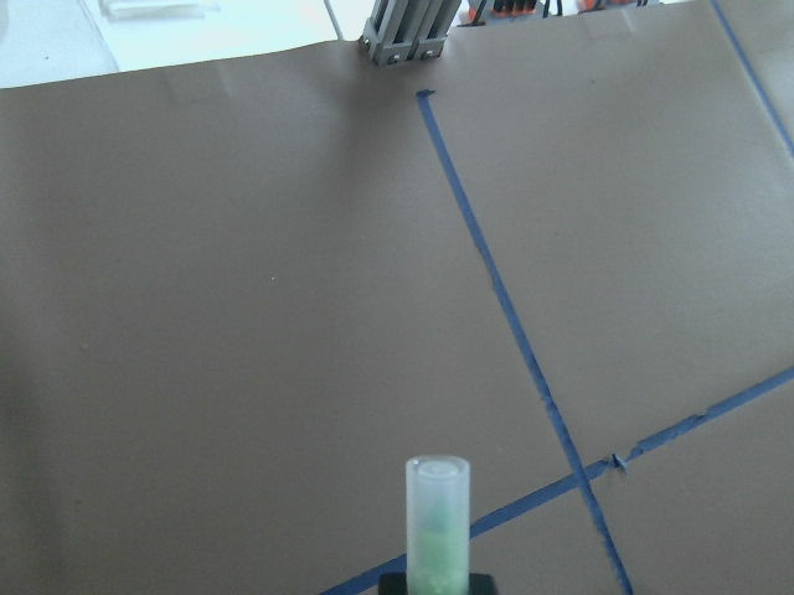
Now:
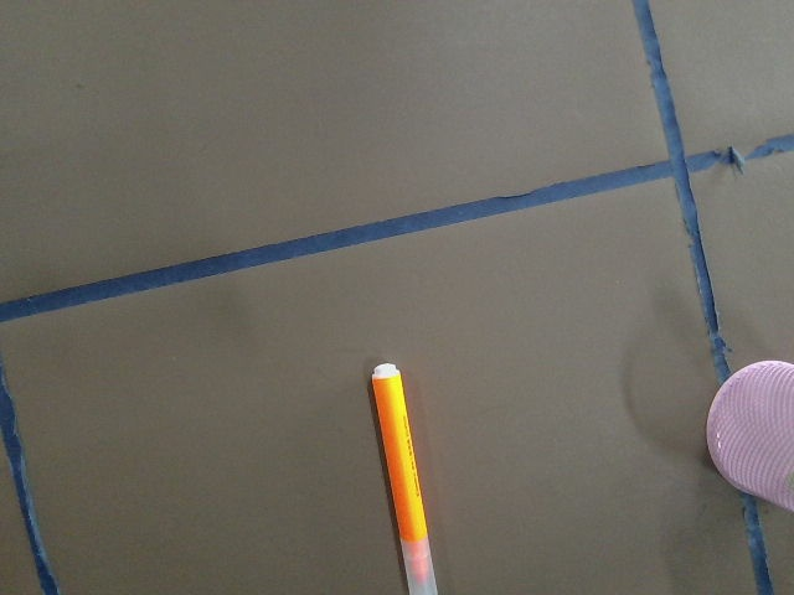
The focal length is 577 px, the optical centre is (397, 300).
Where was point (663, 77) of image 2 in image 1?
[554, 408]
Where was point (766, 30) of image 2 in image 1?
[616, 360]
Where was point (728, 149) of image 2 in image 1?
[612, 456]
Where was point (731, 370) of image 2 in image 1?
out of view
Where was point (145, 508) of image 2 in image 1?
out of view
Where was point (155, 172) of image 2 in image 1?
[151, 569]
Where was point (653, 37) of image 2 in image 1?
[541, 379]
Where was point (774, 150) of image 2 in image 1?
[644, 450]
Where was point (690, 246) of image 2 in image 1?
[603, 542]
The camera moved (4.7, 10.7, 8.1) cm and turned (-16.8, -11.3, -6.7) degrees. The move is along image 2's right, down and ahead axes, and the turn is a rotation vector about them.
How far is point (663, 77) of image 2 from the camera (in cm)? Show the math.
Match in image 1: (554, 408)
Lens distortion: small
With the camera's turn undone = (554, 408) rotated by (16.8, 11.3, 6.7) degrees = (677, 264)
Shift in y = 264 − 77 = 187 px
Pixels from centre = 264 − 300 = -36 px
Depth = (focal length × move down − pixels from centre × move ahead) ÷ shift = (577 × 10.7 − (-36) × 8.1) ÷ 187 = (6173.9 − (-291.6)) ÷ 187 = 6465.5 ÷ 187 = 34.6 cm
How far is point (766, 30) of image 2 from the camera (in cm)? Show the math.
Match in image 1: (616, 360)
Lens distortion: small
With the camera's turn undone = (616, 360) rotated by (16.8, 11.3, 6.7) degrees = (762, 222)
Shift in y = 222 − 30 = 192 px
Pixels from centre = 222 − 300 = -78 px
Depth = (focal length × move down − pixels from centre × move ahead) ÷ shift = (577 × 10.7 − (-78) × 8.1) ÷ 192 = (6173.9 − (-631.8)) ÷ 192 = 6805.7 ÷ 192 = 35.4 cm
